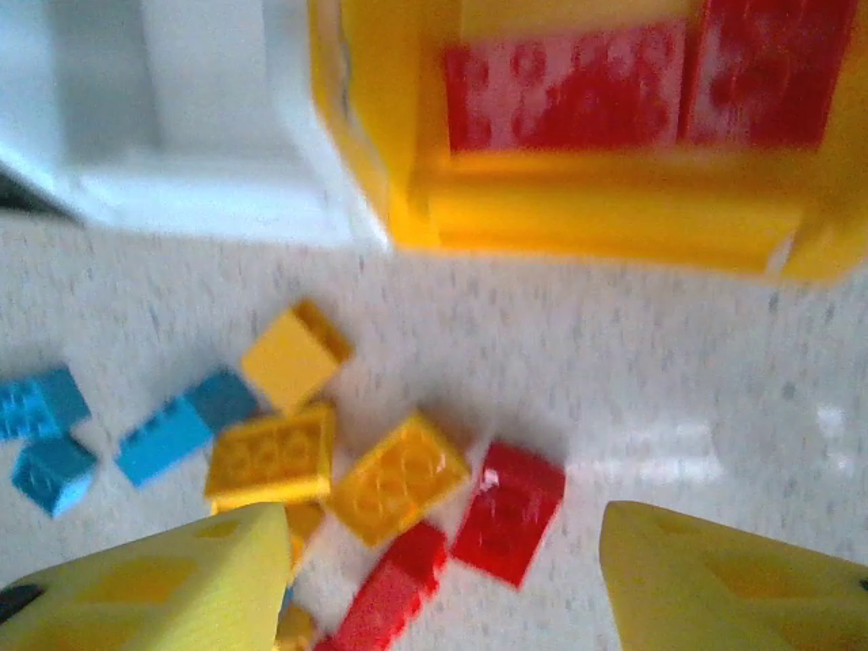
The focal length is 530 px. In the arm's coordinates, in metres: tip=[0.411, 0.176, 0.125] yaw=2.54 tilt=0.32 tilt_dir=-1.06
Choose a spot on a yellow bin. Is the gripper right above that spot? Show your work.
Yellow bin: pixel (597, 217)
Going straight down, the gripper lands at: (530, 333)
Offset right in the image ≈ 0.021 m
Offset up in the image ≈ 0.047 m
Image right, in the arm's axes = (cos(yaw), sin(yaw)) = (cos(2.54), sin(2.54)) = (-0.824, 0.566)
Image up, in the arm's axes = (-sin(yaw), cos(yaw)) = (-0.566, -0.824)
Move = offset right × image right + offset up × image up = 0.021 × (-0.824, 0.566) + 0.047 × (-0.566, -0.824) = (-0.044, -0.027) m
Goal = tip + move = (0.411, 0.176) + (-0.044, -0.027) = (0.367, 0.149) m
Length of the move = √((-0.044)² + (-0.027)²) = 0.052 m
Lined up (within 0.02 m)? 0.052 ≥ 0.02, so no
